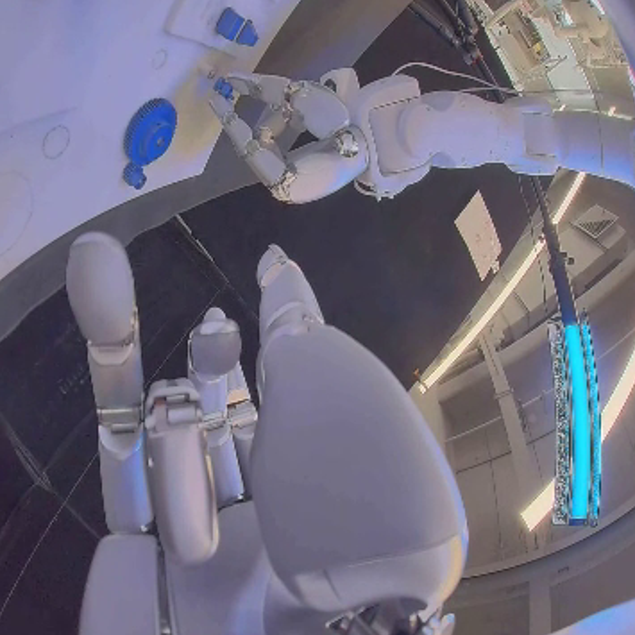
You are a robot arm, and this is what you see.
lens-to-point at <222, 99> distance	23.6 cm.
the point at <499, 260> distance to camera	109.1 cm.
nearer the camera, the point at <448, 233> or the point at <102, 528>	The point at <102, 528>.
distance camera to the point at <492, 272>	109.6 cm.
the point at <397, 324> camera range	112.5 cm.
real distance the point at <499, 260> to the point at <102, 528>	182.6 cm.
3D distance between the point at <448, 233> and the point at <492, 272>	32.4 cm.
